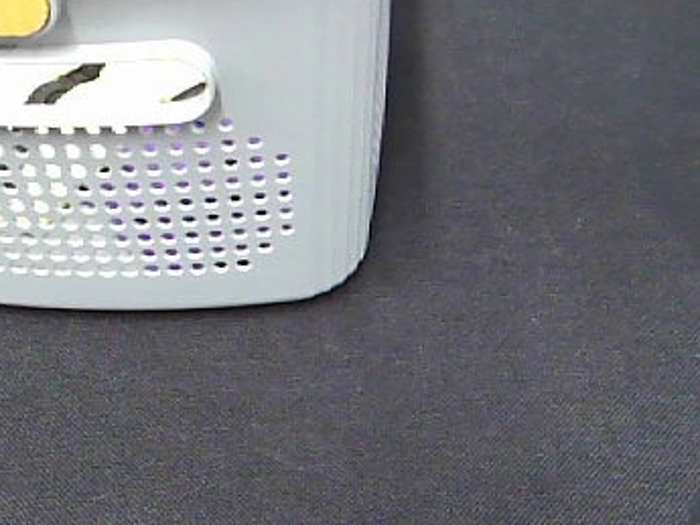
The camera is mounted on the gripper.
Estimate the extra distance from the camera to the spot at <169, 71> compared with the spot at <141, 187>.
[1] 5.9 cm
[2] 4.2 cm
[1]
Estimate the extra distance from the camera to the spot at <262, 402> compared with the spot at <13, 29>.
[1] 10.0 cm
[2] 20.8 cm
[1]
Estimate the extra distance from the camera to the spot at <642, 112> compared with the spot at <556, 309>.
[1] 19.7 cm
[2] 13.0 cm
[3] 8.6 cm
[3]
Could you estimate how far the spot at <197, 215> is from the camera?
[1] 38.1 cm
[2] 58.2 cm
[1]
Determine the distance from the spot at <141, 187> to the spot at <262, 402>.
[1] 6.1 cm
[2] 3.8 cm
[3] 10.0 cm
[3]
